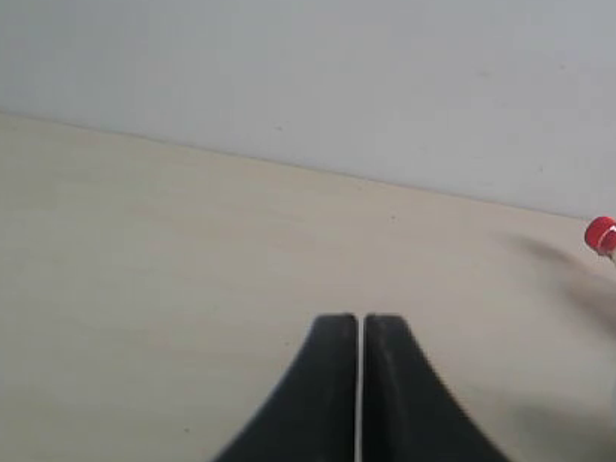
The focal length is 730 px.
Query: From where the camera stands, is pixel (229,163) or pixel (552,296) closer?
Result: Pixel (552,296)
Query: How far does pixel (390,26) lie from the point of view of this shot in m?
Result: 0.62 meters
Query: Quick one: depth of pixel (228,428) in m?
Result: 0.40 meters
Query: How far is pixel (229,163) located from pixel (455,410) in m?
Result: 0.61 meters
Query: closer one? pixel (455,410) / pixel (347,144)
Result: Pixel (455,410)
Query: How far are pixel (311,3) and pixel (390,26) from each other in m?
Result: 0.07 meters
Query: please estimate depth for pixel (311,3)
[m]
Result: 0.62 meters
